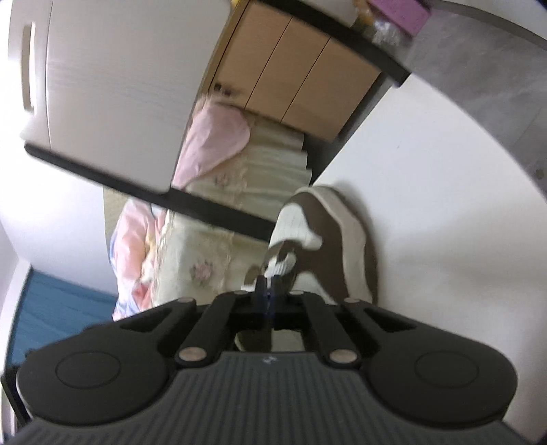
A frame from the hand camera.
The camera is separated from the white table seen at (x=427, y=212) by 16.5cm.
The distance from the camera to the point at (x=101, y=112) is 26.1cm.
The camera depth at the point at (x=357, y=230) is 21.4cm.
Between the point at (x=413, y=155) and the point at (x=191, y=361), the one that lies farther from the camera is the point at (x=413, y=155).
The distance between the lens and the point at (x=227, y=181) is 74.1cm.
